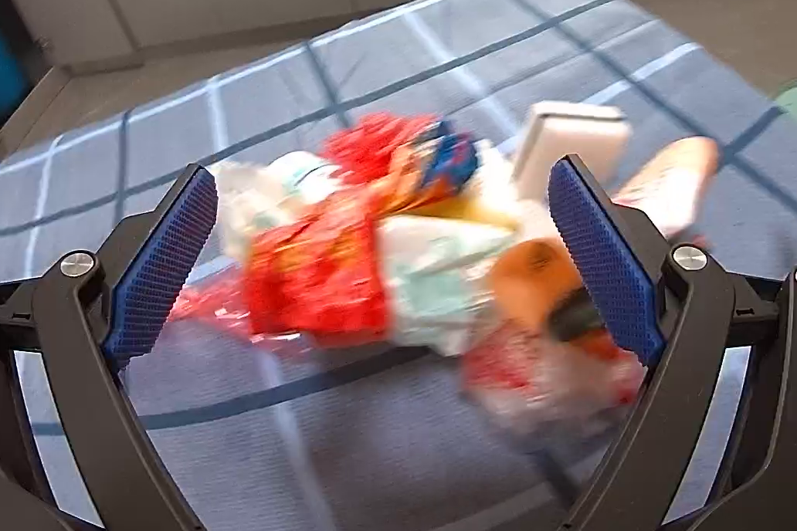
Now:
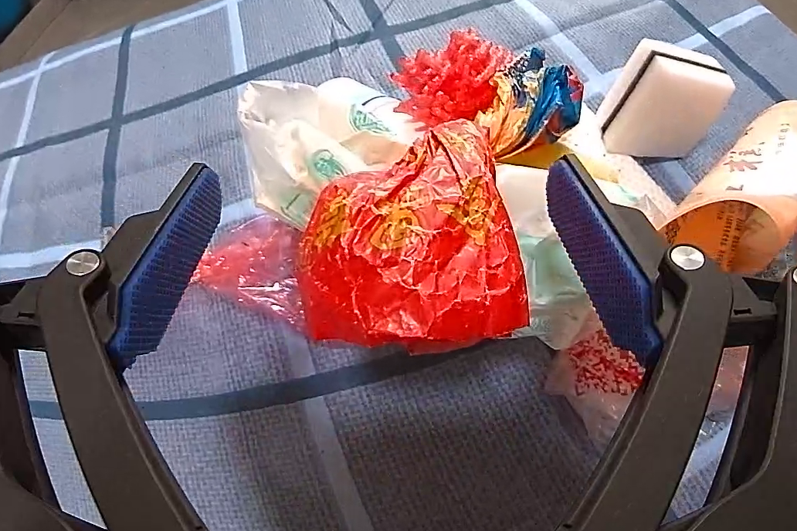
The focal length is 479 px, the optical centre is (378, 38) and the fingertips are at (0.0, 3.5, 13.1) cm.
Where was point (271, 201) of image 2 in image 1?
[235, 249]
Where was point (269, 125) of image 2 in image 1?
[231, 194]
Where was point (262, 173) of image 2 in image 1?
[222, 229]
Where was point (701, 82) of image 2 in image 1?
[594, 133]
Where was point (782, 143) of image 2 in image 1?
[662, 181]
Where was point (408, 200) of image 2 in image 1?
[302, 243]
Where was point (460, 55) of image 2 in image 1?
[370, 135]
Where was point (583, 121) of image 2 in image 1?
[487, 174]
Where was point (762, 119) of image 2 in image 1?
[655, 158]
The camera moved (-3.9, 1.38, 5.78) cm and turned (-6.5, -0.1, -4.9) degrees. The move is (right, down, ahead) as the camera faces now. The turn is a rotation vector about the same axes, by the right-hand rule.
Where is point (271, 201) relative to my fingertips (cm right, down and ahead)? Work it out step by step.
Same point in image 1: (235, 249)
Lens distortion: too large to triangulate
Estimated depth ~ 14.6 cm
Right of the camera ~ -3.4 cm
Down from the camera ~ 5.3 cm
Offset = (right, down, depth) - fingertips = (-3.4, 5.3, 14.6) - (0.0, 3.5, 13.1) = (-3.4, 1.8, 1.5) cm
Is that point where the fingertips would close? no
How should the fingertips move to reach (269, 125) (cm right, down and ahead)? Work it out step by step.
Same point in image 1: (231, 194)
Lens distortion: too large to triangulate
Estimated depth ~ 15.5 cm
Right of the camera = (x - centre x) * depth / focal length = (269 - 378) * 15.5 / 479 = -3.5 cm
Down from the camera = (y - centre y) * depth / focal length = (125 - 38) * 15.5 / 479 = 2.8 cm
Offset = (right, down, depth) - fingertips = (-3.5, 2.8, 15.5) - (0.0, 3.5, 13.1) = (-3.5, -0.7, 2.4) cm
Is that point where the fingertips would close? no
